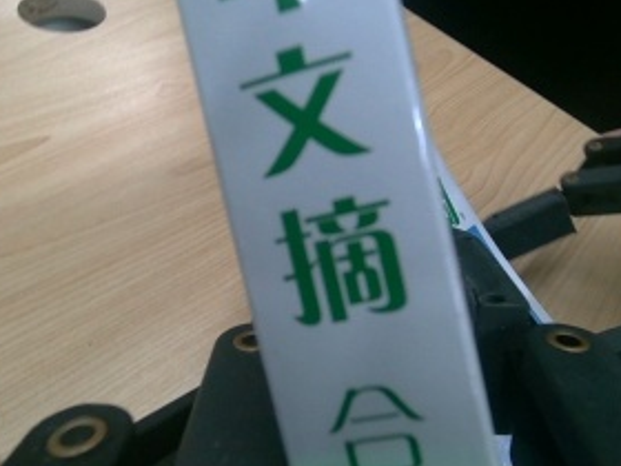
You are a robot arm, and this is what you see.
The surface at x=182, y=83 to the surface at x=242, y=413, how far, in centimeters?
26.4
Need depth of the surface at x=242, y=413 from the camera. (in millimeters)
61
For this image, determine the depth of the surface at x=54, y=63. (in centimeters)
28.0
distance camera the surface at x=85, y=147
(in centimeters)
24.4
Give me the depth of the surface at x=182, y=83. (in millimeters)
290
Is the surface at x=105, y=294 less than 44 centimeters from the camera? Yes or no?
yes
